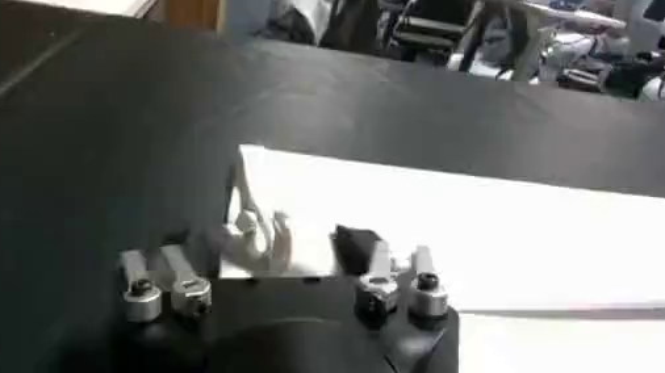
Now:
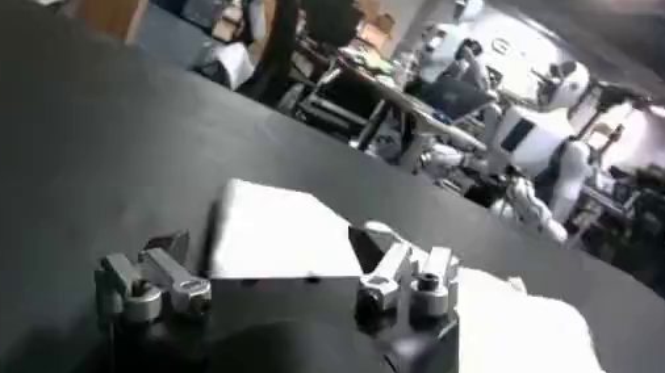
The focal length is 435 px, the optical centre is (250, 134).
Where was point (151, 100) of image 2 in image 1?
[287, 87]
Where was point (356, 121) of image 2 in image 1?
[454, 31]
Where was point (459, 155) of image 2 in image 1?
[588, 40]
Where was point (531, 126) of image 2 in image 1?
out of view
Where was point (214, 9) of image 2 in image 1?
out of view
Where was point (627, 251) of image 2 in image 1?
out of view
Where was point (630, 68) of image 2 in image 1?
out of view
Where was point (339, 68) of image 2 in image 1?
out of view
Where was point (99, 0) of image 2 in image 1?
out of view
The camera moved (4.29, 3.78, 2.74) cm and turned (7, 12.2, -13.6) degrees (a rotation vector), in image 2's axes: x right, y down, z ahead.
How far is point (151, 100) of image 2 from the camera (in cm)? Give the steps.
In image 1: (287, 87)
Lens distortion: small
Corrected for the turn = (287, 87) rotated by (-7, -12.2, 13.6) degrees = (199, 139)
Disparity in x = 199 - 151 = 48 px
Pixels from centre = 199 - 250 = -51 px
Depth = (focal length * move right - pixels from centre * move ahead) / disparity = (435 * 4.29 - (-51) * 2.74) / 48 = (1866.15 - (-139.74)) / 48 = 2005.89 / 48 = 41.8 cm
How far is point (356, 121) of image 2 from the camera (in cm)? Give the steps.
In image 1: (454, 31)
Lens distortion: small
Corrected for the turn = (454, 31) rotated by (-7, -12.2, 13.6) degrees = (359, 127)
Disparity in y = 127 - 121 = 6 px, too small to triangulate
Depth: about 410.9 cm
